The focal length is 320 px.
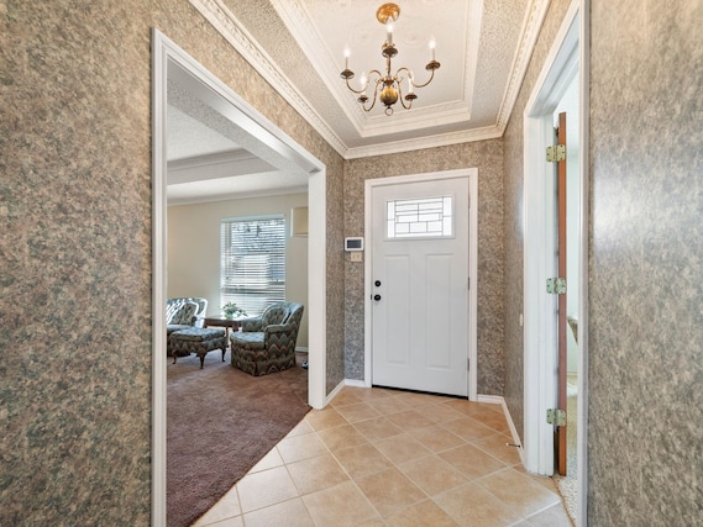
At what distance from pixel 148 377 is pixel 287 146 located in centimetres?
177

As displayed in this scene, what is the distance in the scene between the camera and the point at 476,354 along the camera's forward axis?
3146 mm

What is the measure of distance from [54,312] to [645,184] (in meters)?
1.66

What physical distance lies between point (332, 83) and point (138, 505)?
2.66 metres

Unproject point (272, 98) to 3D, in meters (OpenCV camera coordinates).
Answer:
(-0.54, -1.13, 2.15)

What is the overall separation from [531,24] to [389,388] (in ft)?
10.2

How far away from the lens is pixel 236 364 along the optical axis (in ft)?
13.4

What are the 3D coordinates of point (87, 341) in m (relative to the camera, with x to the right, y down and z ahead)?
(-0.88, 0.26, 1.02)

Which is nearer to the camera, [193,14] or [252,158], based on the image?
[193,14]

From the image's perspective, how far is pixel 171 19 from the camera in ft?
4.39

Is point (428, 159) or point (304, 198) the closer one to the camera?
point (428, 159)

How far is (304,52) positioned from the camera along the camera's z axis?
6.47 ft

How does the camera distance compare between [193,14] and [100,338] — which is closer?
[100,338]

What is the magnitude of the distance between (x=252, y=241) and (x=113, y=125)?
442 cm

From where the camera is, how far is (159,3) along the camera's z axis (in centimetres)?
129

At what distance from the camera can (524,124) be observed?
2.08 metres

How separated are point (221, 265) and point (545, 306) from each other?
16.5 feet

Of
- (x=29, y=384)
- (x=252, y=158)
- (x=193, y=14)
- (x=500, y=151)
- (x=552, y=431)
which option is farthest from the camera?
(x=252, y=158)

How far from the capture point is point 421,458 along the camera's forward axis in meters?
2.17

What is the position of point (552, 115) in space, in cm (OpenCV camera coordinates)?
(121, -89, 200)

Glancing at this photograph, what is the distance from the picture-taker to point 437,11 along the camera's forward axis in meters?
1.79

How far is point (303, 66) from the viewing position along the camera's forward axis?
6.94ft

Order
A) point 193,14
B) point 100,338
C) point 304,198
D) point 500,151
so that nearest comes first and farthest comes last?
point 100,338, point 193,14, point 500,151, point 304,198
